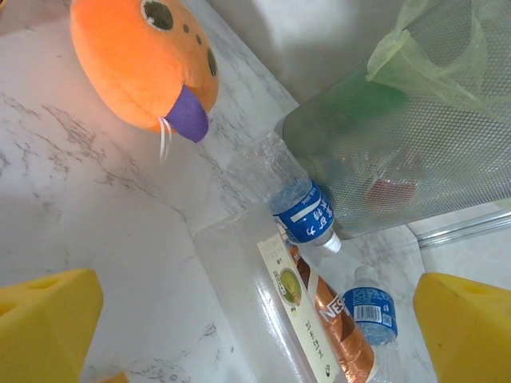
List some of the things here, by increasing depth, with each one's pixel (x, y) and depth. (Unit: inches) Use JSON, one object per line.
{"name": "orange plush toy", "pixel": [151, 62], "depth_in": 7.7}
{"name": "clear plastic container", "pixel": [257, 284], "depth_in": 9.2}
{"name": "green plastic bag", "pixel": [478, 80], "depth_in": 10.5}
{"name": "brown Nescafe packet", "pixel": [356, 357], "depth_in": 10.9}
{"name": "plastic water bottle", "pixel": [266, 167], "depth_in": 12.3}
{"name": "metal mesh trash bin", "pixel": [384, 156], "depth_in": 13.1}
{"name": "plastic water bottle", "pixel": [372, 308], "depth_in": 14.1}

